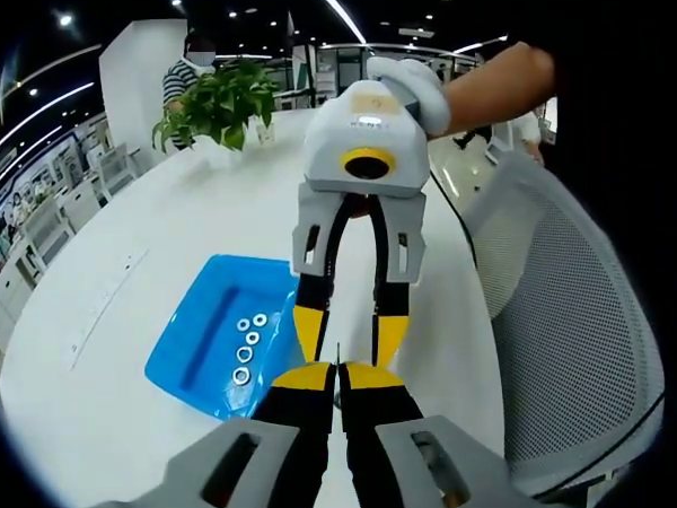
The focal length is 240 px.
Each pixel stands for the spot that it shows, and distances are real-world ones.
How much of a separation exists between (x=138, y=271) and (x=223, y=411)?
12.95 inches

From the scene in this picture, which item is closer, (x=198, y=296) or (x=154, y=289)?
(x=198, y=296)

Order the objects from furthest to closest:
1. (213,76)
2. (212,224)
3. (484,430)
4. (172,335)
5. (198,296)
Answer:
(213,76)
(212,224)
(198,296)
(172,335)
(484,430)

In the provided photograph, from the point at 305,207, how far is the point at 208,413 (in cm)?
17.6

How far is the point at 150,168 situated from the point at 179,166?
84.92 inches

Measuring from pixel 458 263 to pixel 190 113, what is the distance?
0.72 meters

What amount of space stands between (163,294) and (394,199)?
0.34 meters

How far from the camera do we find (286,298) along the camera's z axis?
0.891 ft

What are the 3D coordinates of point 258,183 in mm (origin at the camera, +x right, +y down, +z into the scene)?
(-188, -168, 528)

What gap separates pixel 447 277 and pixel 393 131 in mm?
241

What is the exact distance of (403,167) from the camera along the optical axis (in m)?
0.12

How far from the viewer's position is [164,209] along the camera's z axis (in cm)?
48.3

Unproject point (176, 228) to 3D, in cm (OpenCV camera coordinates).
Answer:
(-33.4, -5.3, 40.9)

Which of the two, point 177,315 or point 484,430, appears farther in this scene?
point 177,315

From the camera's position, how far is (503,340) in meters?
0.23

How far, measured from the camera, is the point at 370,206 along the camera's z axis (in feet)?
0.56

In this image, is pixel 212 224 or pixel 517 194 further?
pixel 212 224

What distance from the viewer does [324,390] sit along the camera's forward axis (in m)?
0.08

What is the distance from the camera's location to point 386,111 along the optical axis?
9.9 centimetres

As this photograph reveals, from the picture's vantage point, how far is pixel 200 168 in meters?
0.68

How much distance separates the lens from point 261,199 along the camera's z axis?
1.534ft

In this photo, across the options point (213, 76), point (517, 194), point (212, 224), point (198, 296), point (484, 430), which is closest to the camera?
point (484, 430)

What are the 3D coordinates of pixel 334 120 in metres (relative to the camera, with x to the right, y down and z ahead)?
(-0.002, -0.063, 0.100)
